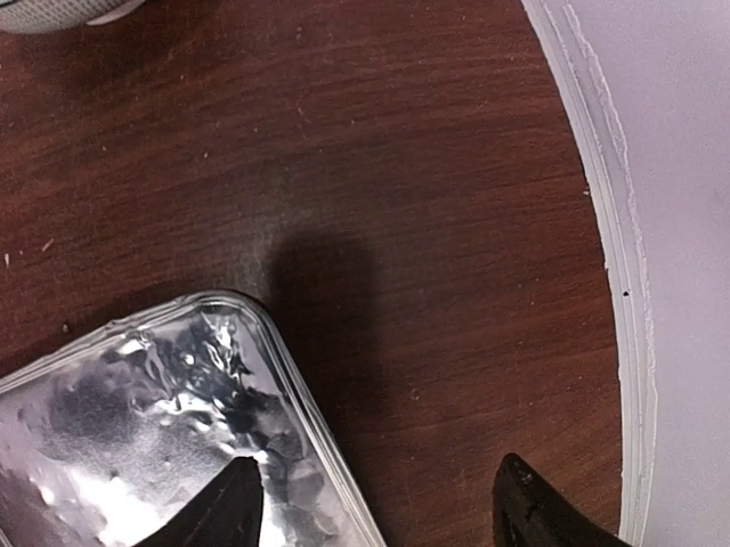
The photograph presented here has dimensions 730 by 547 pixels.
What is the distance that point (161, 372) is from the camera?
11.6cm

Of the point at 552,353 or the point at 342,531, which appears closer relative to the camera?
the point at 342,531

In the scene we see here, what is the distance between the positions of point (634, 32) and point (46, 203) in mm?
298

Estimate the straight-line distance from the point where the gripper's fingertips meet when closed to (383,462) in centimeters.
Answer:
4.3

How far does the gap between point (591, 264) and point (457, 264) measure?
2.62 inches

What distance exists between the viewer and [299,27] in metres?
0.132

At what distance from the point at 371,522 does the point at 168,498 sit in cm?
7.8

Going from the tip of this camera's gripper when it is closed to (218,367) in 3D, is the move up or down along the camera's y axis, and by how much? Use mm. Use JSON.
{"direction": "up", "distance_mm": 23}

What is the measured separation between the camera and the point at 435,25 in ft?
0.469

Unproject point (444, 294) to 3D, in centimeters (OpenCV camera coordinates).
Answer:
(2.7, 0.9, 13.9)

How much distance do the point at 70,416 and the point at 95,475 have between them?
0.025 metres

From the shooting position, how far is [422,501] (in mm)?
134

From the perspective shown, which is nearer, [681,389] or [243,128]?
[243,128]

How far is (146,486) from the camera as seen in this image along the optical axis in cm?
11.2

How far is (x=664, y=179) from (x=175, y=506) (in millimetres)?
282

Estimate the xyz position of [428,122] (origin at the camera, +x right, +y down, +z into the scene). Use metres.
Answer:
(0.022, -0.057, 0.140)

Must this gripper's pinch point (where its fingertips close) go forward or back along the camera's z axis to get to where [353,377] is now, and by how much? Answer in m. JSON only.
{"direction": "forward", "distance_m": 0.039}

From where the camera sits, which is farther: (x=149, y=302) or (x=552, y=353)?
(x=552, y=353)

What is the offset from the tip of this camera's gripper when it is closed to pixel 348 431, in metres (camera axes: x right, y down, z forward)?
(-0.010, 0.003, 0.038)

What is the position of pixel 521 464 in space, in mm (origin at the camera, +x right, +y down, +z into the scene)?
(37, 47, 82)

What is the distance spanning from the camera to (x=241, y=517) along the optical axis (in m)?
0.076

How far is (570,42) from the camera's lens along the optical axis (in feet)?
0.659

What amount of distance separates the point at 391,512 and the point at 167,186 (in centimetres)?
14.9

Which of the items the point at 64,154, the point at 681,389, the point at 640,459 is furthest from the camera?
the point at 640,459

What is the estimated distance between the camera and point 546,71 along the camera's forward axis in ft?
0.500

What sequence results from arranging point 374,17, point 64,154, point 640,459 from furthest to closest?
point 640,459 > point 374,17 > point 64,154

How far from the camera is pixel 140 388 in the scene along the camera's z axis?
0.115 metres
